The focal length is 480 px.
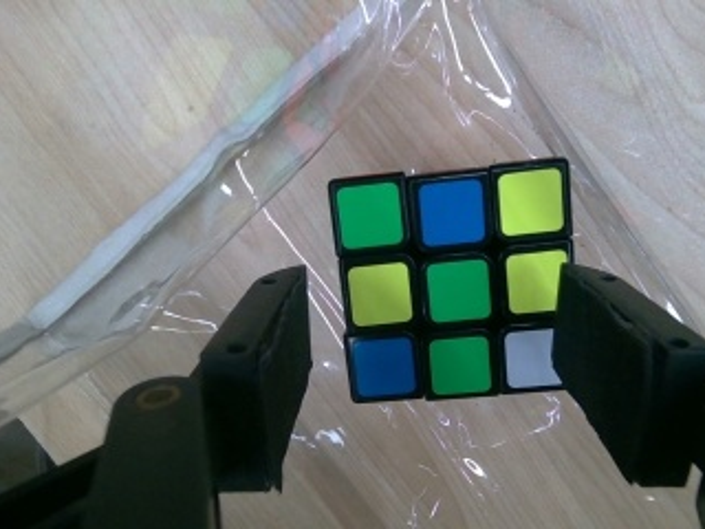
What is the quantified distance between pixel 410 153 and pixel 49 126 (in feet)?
0.43

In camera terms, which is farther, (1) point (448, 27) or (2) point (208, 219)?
(2) point (208, 219)

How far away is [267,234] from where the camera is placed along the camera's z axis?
176mm

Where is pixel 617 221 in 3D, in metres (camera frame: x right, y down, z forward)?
(0.092, -0.015, 0.158)

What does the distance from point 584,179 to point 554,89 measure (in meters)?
0.03

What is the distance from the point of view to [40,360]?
19.8 cm

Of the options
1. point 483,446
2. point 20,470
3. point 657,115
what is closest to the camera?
point 657,115

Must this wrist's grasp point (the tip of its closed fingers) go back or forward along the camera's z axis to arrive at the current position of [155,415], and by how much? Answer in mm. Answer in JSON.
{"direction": "back", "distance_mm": 47}

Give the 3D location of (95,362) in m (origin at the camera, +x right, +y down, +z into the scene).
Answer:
(-0.100, 0.038, 0.195)

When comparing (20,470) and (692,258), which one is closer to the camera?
(692,258)

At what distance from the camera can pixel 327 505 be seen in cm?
19.1

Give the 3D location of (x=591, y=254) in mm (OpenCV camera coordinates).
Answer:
(84, -3, 161)

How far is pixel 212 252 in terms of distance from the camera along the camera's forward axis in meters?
0.18

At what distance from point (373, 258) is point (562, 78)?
0.10 m

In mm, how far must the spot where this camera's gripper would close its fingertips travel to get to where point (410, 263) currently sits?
9

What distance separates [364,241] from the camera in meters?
0.12

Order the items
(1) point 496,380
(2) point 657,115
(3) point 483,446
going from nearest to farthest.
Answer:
(1) point 496,380
(2) point 657,115
(3) point 483,446

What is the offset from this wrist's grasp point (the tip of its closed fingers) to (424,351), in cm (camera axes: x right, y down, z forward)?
(0.0, 1.5, 0.7)

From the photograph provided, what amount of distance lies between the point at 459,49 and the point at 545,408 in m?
0.13

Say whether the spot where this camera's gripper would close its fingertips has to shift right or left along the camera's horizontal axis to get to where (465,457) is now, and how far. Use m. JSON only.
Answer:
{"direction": "right", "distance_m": 0.025}

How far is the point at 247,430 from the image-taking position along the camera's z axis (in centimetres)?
7.0

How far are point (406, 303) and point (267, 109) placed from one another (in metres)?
0.09

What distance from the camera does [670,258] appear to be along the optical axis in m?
0.16

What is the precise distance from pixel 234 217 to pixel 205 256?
0.061 ft

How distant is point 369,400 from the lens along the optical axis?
116 mm

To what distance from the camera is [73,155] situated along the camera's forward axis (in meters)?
0.18
